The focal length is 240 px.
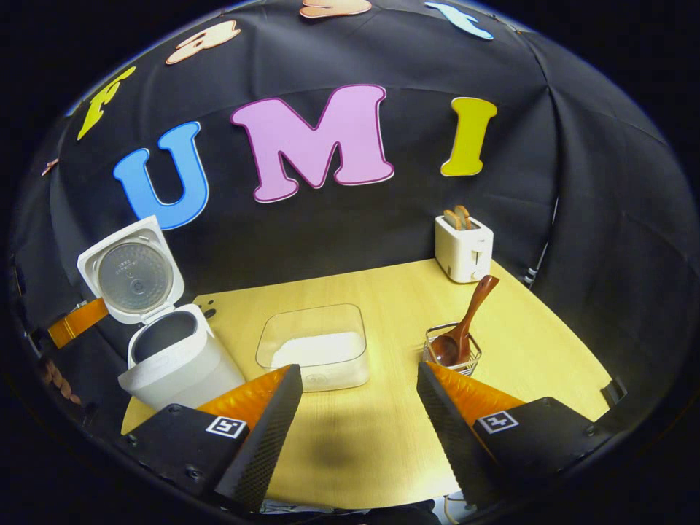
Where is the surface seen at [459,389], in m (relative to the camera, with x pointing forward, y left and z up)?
(0.098, -0.059, -0.076)

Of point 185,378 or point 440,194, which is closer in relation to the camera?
point 185,378

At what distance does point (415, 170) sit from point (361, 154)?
16.3 centimetres

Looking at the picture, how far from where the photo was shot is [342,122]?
44.3 centimetres

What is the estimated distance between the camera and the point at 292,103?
389 mm

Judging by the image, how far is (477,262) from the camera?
0.582 metres

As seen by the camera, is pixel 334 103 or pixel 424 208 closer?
pixel 334 103

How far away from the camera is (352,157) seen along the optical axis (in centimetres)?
51.0

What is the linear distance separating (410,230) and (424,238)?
65 millimetres

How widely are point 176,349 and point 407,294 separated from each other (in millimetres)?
564

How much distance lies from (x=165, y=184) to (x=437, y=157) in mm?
724

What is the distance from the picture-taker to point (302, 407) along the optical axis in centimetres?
34.9

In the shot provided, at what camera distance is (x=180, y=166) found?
0.409 metres

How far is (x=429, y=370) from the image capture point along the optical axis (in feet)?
0.408

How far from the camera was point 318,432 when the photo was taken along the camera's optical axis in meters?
0.296

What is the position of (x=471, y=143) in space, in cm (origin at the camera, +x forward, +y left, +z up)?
(53.0, -34.9, 39.3)

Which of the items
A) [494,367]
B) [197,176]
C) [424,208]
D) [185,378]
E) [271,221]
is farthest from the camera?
[424,208]

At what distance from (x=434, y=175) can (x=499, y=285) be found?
40.4 cm

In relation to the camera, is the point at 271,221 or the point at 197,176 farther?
the point at 271,221

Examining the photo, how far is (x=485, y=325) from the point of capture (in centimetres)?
46.4

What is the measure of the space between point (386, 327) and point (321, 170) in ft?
1.468

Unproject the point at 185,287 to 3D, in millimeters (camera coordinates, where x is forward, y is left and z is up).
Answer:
(676, 577, -95)

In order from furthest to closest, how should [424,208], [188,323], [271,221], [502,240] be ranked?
1. [502,240]
2. [424,208]
3. [271,221]
4. [188,323]
